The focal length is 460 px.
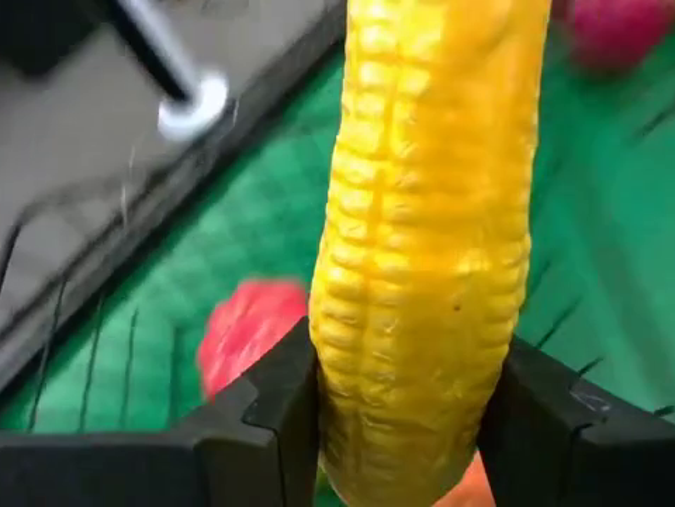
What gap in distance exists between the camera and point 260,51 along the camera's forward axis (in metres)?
1.949

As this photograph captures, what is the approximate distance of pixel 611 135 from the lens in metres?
0.320

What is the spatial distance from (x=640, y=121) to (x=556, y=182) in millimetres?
79

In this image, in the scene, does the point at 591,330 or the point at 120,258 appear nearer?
the point at 591,330

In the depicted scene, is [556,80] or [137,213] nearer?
[556,80]

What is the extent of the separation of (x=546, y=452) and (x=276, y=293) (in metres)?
0.218

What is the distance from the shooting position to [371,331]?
0.247ft

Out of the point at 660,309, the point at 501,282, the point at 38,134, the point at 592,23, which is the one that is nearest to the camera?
the point at 501,282

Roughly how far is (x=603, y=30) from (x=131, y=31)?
5.410ft

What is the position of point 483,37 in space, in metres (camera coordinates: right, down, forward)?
(0.020, -0.030, 0.063)

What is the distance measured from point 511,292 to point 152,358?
0.323 meters

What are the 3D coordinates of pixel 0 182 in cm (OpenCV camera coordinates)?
(-149.2, -31.4, 206.1)

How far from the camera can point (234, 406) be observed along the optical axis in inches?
2.57

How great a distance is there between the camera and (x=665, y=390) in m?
0.238

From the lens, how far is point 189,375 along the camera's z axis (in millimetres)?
328

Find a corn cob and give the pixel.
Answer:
[428, 224]

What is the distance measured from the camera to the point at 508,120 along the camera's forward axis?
6.7 centimetres

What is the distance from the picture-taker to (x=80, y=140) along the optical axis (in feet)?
6.670
